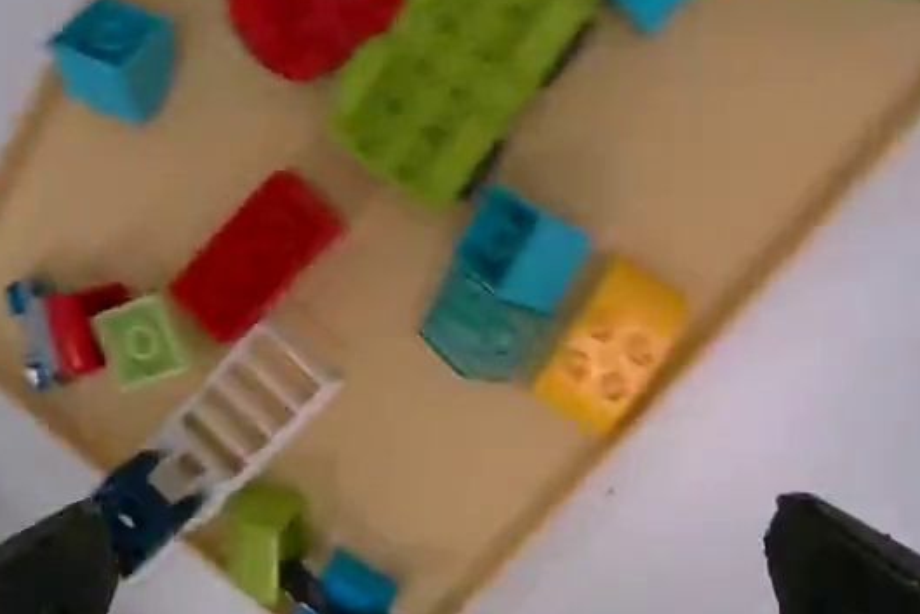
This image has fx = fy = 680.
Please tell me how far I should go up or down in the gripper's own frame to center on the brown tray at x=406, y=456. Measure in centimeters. In the gripper's own frame, the vertical correction needed to align with the brown tray at x=406, y=456 is 11.6 cm down.
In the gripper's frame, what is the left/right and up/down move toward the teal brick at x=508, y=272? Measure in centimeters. To line the gripper up with the teal brick at x=508, y=272 in its own frame, it should move 2.3 cm right and 2.4 cm down.
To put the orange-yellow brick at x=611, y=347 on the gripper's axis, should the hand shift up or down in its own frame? In the gripper's own frame, the vertical direction toward the orange-yellow brick at x=611, y=347 is down.
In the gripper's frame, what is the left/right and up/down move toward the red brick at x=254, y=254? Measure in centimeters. Aligning the claw with the red brick at x=254, y=254 in gripper coordinates takes 7.1 cm left and 3.0 cm down.
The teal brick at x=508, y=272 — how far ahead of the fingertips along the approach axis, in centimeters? To be level with the teal brick at x=508, y=272, the gripper must still advance 13.9 cm.
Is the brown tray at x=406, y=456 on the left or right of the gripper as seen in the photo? From the hand's current position, the brown tray at x=406, y=456 is to the left.
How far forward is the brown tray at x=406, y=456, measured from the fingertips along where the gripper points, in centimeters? Projected onto the approach axis, the distance from the fingertips to the brown tray at x=406, y=456 comes to 15.5 cm.
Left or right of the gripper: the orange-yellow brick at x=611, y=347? Horizontally, the orange-yellow brick at x=611, y=347 is offset from the gripper to the right.
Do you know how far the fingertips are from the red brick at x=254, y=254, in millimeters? From the end effector fingertips to the red brick at x=254, y=254 it is 184 mm.
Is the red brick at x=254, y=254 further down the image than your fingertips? No.
